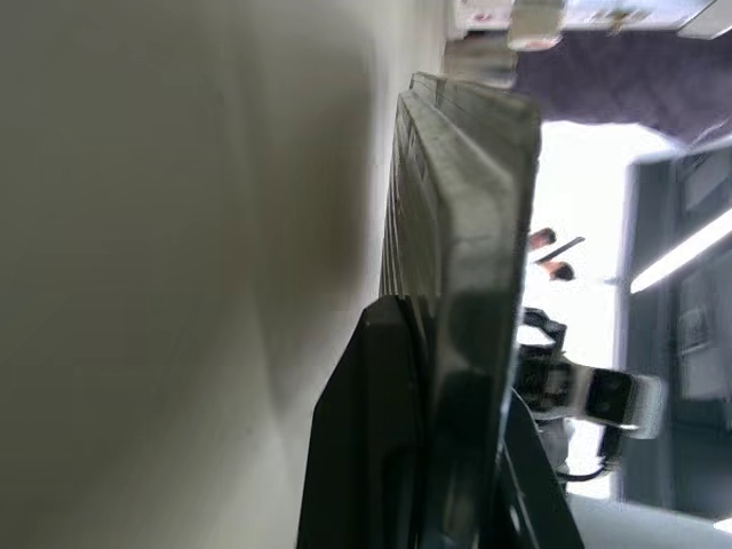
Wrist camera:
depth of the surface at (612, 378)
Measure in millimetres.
363 mm
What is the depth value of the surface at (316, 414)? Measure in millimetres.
67 mm
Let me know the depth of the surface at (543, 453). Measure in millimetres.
68 mm
